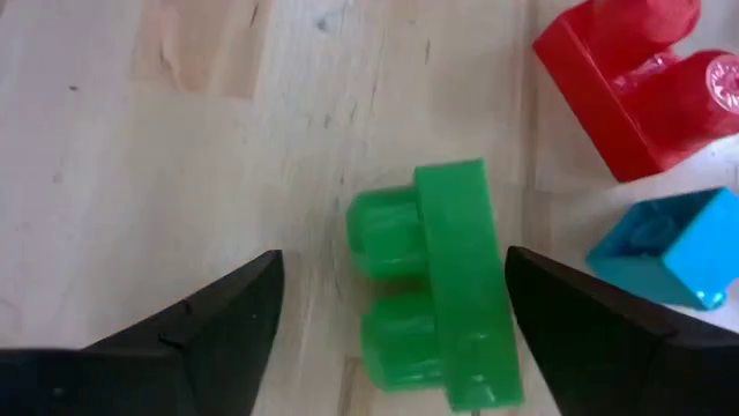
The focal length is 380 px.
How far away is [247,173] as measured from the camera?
12.9 centimetres

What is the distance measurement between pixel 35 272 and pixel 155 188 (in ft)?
0.146

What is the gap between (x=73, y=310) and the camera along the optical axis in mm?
118

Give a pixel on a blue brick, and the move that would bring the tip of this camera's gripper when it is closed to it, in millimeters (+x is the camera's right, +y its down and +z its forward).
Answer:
(677, 245), offset (78, -7, -3)

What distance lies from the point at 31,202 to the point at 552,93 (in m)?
0.187

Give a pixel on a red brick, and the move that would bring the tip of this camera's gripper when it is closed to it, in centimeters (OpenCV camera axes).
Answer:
(641, 80), offset (8.1, -6.0, 1.4)

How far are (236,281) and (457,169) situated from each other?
63mm

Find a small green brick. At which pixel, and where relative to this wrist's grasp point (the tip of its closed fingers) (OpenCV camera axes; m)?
(437, 277), offset (0.008, 0.001, -0.011)

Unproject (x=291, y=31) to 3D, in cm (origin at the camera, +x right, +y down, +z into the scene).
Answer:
(-2.8, -6.3, 13.8)

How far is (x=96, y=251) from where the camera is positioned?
121 millimetres

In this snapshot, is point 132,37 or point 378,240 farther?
point 132,37

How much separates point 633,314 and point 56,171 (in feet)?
0.535

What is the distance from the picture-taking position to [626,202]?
141 millimetres

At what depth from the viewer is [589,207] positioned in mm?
139

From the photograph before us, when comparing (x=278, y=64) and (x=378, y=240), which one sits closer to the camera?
(x=378, y=240)

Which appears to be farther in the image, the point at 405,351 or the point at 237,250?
the point at 237,250

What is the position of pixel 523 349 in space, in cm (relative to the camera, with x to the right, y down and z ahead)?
(5.5, 5.1, 13.0)

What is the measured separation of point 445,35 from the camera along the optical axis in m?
0.143

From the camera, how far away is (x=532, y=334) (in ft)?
0.304

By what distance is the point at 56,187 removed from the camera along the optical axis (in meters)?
0.122
